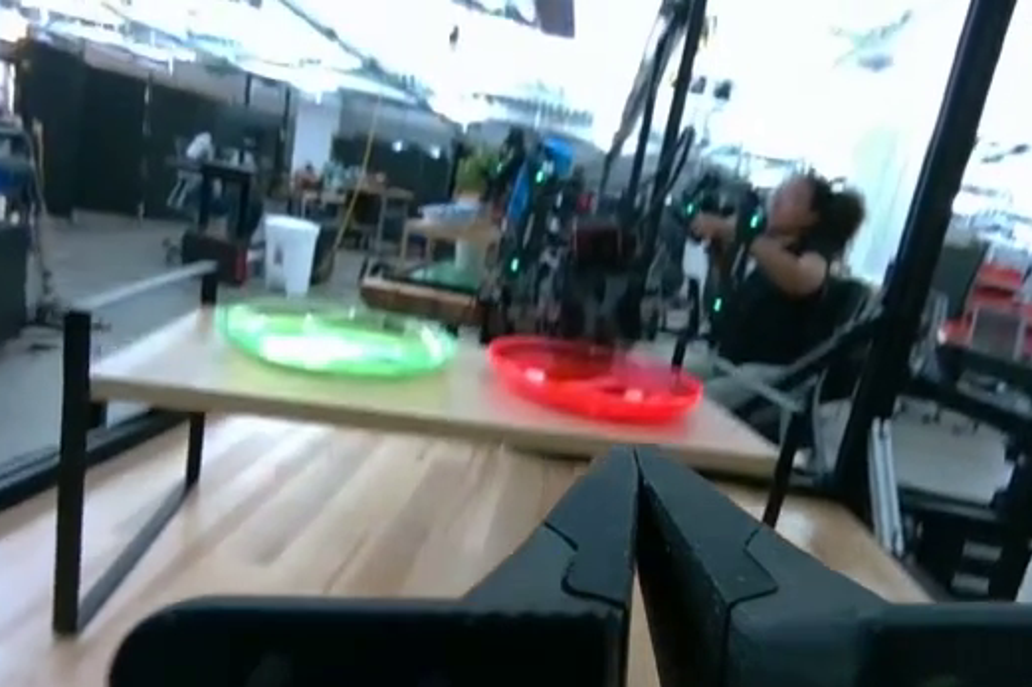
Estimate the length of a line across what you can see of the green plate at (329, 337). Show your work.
True size ~ 14.7 cm
Edge pixels: (220, 323), (452, 356)
Size in pixels = sqrt((452 - 220)**2 + (356 - 323)**2) = 234 px
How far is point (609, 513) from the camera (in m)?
0.077
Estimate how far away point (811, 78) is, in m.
3.887
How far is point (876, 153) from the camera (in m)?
3.895
